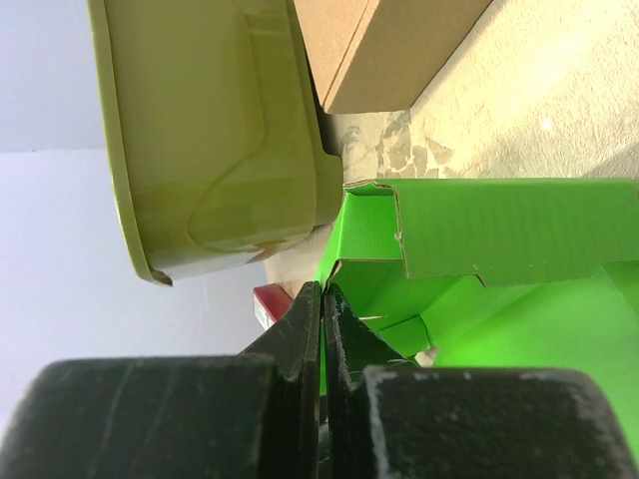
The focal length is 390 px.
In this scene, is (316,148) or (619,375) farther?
(316,148)

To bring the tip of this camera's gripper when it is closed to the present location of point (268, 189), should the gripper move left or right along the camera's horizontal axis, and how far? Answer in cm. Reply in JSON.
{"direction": "left", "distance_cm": 4.3}

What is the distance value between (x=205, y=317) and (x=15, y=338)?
30.3 centimetres

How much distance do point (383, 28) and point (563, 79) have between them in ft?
0.225

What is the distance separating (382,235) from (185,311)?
68.8 centimetres

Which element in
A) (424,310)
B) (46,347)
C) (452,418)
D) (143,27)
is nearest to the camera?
(452,418)

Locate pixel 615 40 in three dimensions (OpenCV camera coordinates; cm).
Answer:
(8.6, -6.2, 11.6)

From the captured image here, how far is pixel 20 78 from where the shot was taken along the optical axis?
1.903ft

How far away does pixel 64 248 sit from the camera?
2.309ft

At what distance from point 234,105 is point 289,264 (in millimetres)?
305

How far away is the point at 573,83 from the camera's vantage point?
0.428ft

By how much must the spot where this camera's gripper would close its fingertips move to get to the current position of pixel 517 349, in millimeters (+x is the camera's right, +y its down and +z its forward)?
(83, 27, 18)

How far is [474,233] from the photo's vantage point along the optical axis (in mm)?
92

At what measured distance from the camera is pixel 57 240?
70.4 cm

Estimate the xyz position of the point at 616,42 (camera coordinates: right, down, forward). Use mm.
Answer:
(87, -61, 116)

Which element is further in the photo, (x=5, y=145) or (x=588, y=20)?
(x=5, y=145)

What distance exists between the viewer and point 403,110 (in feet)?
0.750

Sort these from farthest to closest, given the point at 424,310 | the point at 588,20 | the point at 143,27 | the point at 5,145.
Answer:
the point at 5,145 → the point at 143,27 → the point at 424,310 → the point at 588,20

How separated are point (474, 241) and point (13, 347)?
79.5cm

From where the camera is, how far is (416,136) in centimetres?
22.0

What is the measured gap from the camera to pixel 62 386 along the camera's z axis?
32 millimetres

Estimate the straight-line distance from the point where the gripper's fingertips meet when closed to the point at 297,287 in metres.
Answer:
0.389

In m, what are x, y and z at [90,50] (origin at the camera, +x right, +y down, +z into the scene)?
(-0.347, -0.286, 0.568)

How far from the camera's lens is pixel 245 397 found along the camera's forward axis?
3.2 cm

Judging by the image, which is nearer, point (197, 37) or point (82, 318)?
point (197, 37)

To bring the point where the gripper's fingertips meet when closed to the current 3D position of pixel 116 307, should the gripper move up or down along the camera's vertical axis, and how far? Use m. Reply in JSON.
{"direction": "down", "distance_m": 0.094}

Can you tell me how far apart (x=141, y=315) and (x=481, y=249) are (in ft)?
2.389
